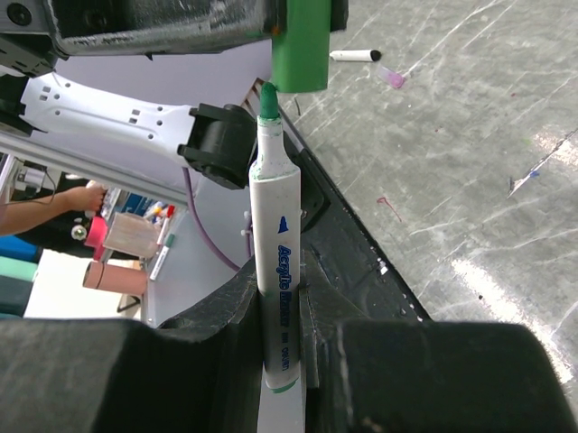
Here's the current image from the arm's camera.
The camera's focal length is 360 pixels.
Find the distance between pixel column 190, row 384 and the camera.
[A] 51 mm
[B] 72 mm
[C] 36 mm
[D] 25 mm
A

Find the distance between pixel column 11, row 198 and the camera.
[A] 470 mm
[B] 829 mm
B

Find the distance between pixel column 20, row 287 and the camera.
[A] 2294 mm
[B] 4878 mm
A

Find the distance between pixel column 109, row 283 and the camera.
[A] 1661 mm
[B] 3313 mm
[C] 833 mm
C

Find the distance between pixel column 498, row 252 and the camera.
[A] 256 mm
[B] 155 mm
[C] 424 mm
A

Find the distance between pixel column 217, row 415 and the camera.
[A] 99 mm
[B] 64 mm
B

